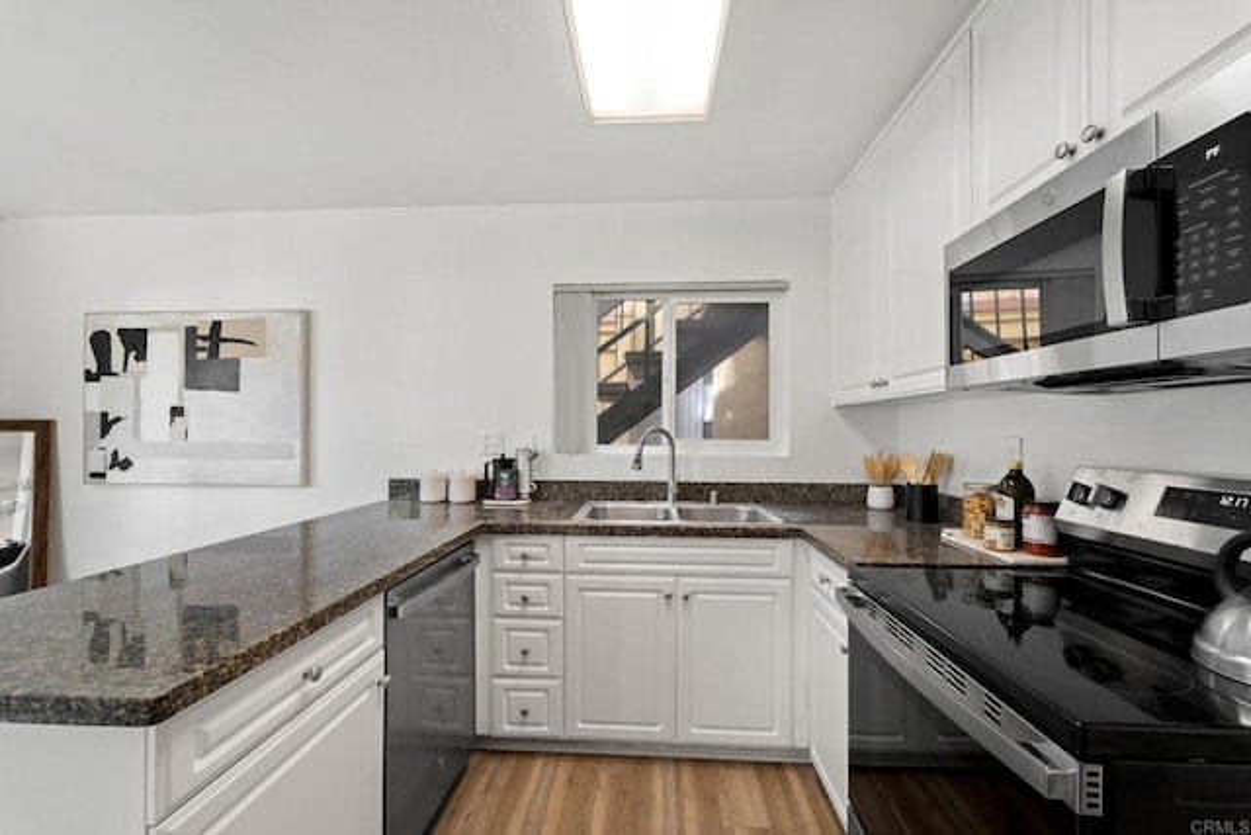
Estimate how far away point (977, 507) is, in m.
1.717
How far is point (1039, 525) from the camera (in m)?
1.485
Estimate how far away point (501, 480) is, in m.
2.607
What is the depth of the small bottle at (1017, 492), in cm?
159.6
